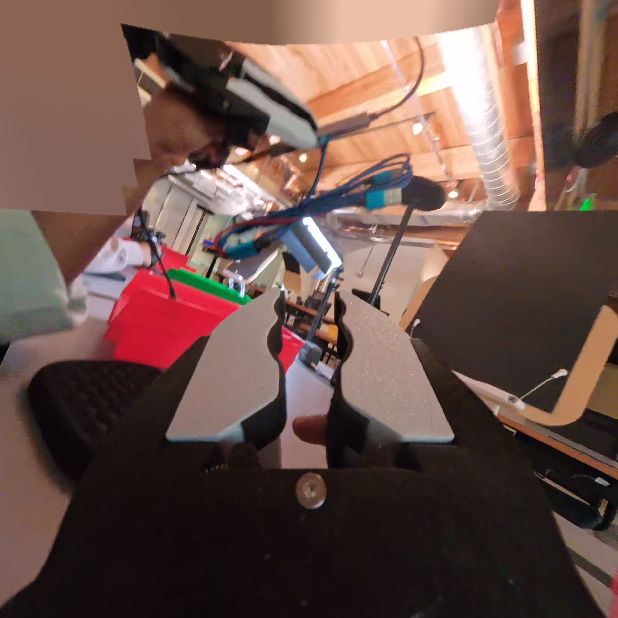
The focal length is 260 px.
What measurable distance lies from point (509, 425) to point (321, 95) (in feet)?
13.169

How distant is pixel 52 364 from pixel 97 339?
143 mm

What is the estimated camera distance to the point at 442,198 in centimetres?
173.7

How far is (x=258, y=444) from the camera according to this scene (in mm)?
74

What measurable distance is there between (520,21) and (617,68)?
35.61 inches

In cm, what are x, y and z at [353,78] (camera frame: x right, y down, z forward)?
(51.1, -260.7, 296.5)

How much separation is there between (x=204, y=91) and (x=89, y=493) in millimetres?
266

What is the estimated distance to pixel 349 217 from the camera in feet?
15.332

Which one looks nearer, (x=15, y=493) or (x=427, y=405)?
(x=427, y=405)

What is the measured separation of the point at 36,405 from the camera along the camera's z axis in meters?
0.217

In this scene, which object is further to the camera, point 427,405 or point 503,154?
point 503,154

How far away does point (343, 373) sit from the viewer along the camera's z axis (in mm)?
80

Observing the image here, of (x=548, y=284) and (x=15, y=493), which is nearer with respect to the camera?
(x=15, y=493)

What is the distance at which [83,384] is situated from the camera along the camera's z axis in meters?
0.247

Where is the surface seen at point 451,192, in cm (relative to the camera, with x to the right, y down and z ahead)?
(195.0, -160.4, 358.0)

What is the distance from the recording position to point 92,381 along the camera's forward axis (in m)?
0.256

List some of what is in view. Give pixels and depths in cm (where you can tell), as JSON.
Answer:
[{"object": "red bin", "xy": [159, 324], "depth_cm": 35.7}, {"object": "stand", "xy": [527, 300], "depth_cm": 51.2}, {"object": "hub", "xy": [346, 125], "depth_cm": 25.2}, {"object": "hanging cables", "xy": [336, 205]}, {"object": "green bin", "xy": [206, 283]}]

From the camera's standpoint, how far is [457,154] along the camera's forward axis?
10.569ft
